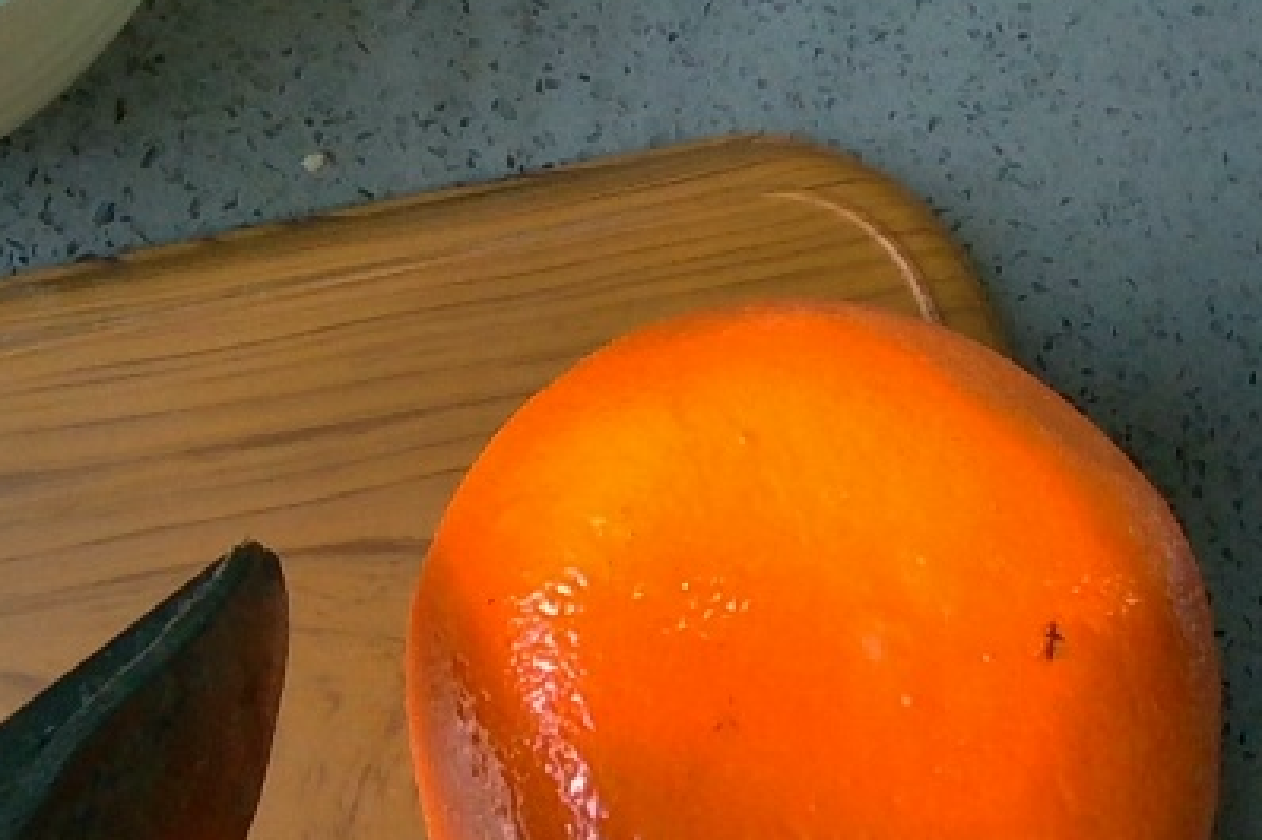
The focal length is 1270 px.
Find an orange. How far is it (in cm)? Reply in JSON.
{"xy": [813, 670], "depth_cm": 9.1}
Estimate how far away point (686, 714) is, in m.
0.091
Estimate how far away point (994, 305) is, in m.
0.192
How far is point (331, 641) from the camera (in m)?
0.146
